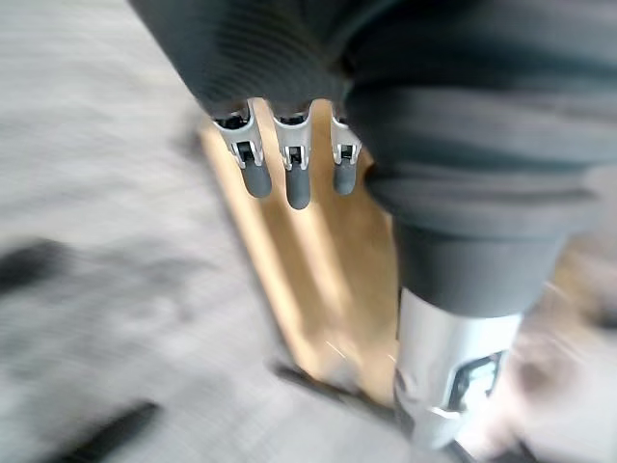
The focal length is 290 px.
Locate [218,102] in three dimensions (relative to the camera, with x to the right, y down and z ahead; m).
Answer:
(-0.029, -0.039, 0.084)

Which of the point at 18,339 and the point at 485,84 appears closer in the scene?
the point at 485,84

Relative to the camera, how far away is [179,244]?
537 mm

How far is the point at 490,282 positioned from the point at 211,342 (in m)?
0.561

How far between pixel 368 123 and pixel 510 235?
0.044 m

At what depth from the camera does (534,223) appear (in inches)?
2.74

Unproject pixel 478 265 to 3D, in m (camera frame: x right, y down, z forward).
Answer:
(0.041, 0.007, 0.075)

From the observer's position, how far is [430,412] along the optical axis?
0.115m

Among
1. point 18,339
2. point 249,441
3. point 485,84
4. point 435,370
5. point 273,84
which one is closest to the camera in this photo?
point 485,84

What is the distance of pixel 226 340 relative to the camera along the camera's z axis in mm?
563

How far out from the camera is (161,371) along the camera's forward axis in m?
0.495

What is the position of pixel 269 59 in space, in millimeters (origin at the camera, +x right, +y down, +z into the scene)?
(-11, -39, 64)

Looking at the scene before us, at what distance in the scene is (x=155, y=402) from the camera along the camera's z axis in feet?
1.588

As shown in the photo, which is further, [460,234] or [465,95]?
[460,234]

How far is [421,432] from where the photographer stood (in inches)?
4.90

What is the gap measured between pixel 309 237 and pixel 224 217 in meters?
0.273

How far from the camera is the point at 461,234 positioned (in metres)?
0.072

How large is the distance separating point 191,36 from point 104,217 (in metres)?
0.527

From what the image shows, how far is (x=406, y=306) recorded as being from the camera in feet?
0.305

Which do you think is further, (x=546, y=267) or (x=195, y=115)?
(x=195, y=115)

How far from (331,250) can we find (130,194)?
36.8cm

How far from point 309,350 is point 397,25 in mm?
576

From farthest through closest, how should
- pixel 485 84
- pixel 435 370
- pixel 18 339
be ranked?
pixel 18 339
pixel 435 370
pixel 485 84
